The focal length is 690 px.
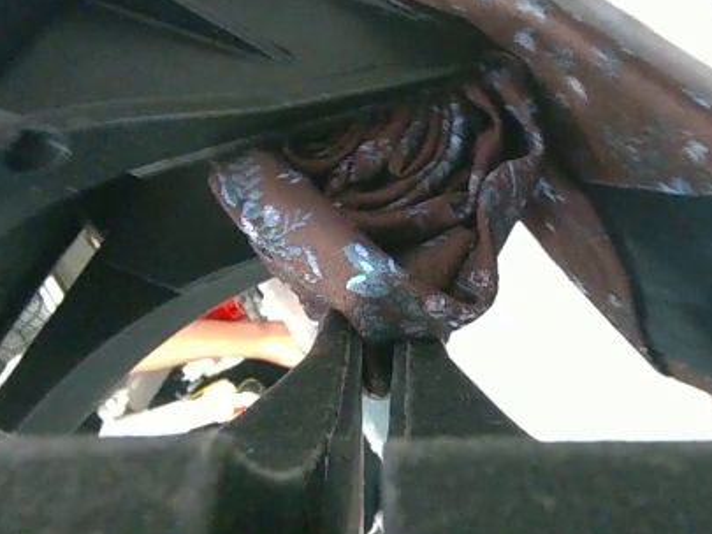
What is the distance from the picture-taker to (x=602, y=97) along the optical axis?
0.355ft

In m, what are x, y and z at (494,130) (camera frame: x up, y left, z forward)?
(0.026, -0.026, 0.127)

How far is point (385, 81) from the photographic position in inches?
4.84

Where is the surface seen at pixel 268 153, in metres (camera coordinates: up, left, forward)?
(0.021, 0.016, 0.127)

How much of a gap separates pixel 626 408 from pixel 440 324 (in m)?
0.11

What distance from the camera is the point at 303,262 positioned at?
0.12 m

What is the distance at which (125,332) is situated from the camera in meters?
0.16

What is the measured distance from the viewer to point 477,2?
4.66 inches

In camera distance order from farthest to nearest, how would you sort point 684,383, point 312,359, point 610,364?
point 610,364, point 684,383, point 312,359

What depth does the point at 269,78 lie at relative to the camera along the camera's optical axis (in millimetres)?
124

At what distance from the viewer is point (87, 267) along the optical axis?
6.75 inches

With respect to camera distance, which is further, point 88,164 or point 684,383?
point 684,383

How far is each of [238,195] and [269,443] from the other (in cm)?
5.8

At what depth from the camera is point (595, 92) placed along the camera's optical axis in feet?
0.36

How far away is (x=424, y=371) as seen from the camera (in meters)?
0.10

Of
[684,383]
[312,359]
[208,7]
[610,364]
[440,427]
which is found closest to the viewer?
[440,427]

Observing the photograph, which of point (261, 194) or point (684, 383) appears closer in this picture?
point (261, 194)

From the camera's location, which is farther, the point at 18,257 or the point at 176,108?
the point at 18,257

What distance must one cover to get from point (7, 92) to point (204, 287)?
0.06m

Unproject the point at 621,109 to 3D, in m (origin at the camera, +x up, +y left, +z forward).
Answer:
(0.025, -0.043, 0.106)

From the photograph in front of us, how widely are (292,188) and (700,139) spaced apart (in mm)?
66

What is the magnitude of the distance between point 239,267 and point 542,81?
0.273 feet

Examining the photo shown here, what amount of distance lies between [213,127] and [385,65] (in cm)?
3.3
